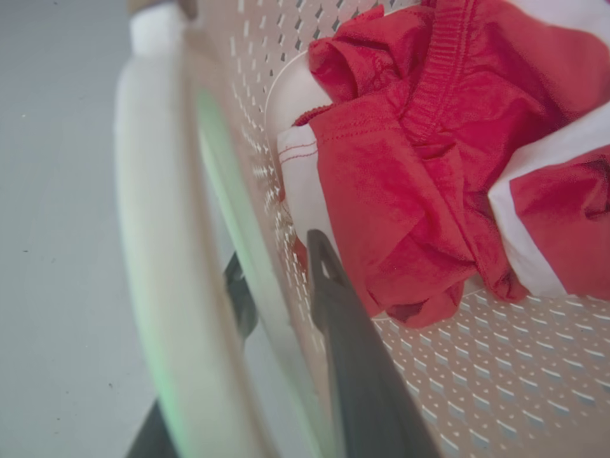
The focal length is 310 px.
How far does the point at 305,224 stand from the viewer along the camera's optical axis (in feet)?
0.579

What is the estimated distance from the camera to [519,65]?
0.150m

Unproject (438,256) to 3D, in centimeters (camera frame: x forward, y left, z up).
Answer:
(18.1, -7.6, -1.5)

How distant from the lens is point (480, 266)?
18.2 cm

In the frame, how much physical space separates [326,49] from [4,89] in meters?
0.206

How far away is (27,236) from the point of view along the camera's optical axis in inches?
7.92

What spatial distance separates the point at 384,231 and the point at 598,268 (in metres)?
0.120

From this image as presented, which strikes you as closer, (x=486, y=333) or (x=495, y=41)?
(x=495, y=41)

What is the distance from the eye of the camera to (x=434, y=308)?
0.657 feet

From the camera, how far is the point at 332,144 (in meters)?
0.165

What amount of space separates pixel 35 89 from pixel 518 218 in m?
0.303

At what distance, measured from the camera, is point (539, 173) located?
0.531ft

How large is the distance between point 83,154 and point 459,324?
10.55 inches

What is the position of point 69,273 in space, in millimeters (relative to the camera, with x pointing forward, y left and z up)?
(209, 163, -31)

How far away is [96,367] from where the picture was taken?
22.3cm

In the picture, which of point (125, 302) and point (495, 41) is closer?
point (495, 41)

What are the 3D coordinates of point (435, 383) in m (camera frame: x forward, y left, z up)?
(0.176, -0.072, -0.086)

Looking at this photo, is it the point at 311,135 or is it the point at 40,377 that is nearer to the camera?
the point at 311,135

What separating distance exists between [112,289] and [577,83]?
0.293 meters

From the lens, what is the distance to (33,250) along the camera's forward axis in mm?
203

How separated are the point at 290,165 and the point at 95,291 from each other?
0.164m
